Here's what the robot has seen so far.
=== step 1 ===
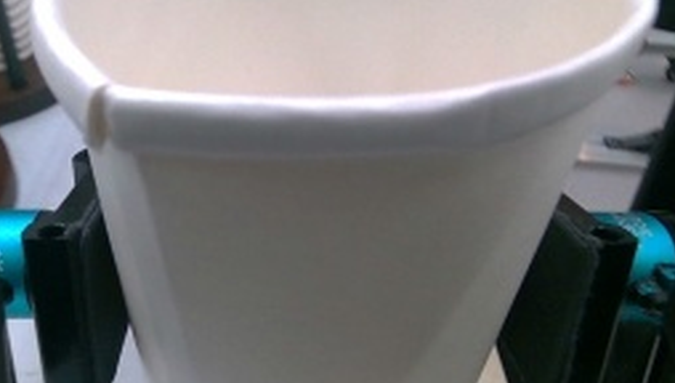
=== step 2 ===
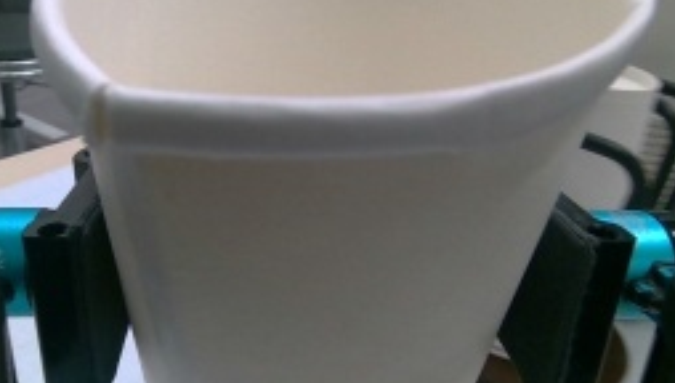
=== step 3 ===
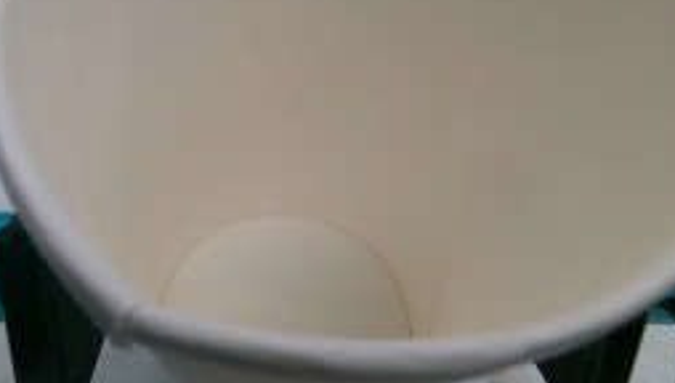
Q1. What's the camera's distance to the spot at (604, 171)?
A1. 6.9 centimetres

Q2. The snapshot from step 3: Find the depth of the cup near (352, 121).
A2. 9.8 centimetres

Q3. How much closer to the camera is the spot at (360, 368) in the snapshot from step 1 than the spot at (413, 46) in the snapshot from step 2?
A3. 2.6 centimetres

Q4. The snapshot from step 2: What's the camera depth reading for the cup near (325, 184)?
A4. 4.8 centimetres

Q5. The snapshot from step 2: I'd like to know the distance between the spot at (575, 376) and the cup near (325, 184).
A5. 5.6 centimetres

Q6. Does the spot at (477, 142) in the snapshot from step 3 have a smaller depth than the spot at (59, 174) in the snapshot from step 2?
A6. Yes

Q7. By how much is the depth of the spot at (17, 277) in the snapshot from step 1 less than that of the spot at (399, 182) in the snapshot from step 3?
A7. 2.7 centimetres

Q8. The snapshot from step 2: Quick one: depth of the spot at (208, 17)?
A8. 8.9 centimetres

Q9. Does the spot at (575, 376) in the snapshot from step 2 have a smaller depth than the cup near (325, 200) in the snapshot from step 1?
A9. No

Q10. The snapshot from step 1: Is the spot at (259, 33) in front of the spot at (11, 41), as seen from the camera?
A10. Yes

